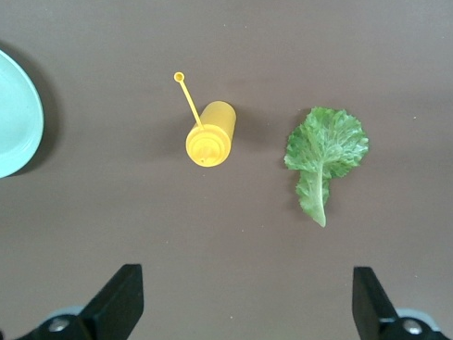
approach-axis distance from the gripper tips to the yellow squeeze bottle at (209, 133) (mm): 211
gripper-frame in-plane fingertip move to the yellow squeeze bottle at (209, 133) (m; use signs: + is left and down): (0.054, -0.046)
